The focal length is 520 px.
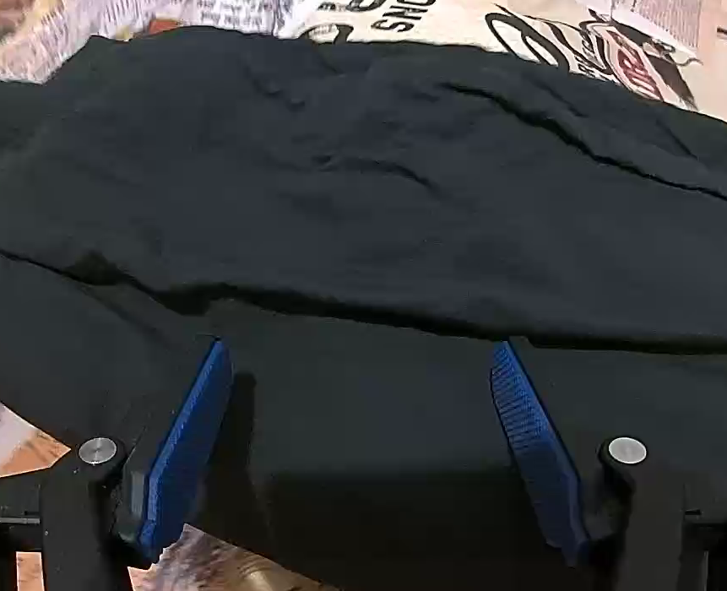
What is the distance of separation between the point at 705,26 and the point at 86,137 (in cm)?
48.6

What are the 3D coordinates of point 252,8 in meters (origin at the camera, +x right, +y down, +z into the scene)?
(-0.080, -0.200, 0.322)

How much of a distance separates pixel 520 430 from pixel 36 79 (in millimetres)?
483

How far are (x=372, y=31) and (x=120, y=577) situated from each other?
267mm

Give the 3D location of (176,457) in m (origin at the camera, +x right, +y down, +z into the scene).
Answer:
(-0.029, 0.027, 0.077)

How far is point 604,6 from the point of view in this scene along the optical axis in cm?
36.1

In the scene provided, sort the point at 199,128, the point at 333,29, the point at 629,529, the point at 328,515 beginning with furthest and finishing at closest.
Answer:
the point at 333,29, the point at 199,128, the point at 328,515, the point at 629,529

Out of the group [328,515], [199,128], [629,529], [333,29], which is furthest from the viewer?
[333,29]

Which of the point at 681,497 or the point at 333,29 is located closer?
the point at 681,497

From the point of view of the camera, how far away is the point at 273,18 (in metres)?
0.313

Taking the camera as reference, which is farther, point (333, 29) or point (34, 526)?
point (333, 29)

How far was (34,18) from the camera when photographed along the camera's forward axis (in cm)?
41.1

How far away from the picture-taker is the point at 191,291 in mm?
135

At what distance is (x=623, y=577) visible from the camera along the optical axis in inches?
2.10

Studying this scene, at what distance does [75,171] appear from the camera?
150mm

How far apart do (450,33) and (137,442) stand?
9.83 inches

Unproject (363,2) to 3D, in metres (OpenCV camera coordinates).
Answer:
(0.000, -0.174, 0.277)

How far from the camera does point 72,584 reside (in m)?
0.051

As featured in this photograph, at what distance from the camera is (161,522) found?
68mm

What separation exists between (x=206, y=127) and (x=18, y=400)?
10.8 cm

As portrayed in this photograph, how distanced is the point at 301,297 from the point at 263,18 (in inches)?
10.46

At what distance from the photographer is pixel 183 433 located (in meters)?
0.081
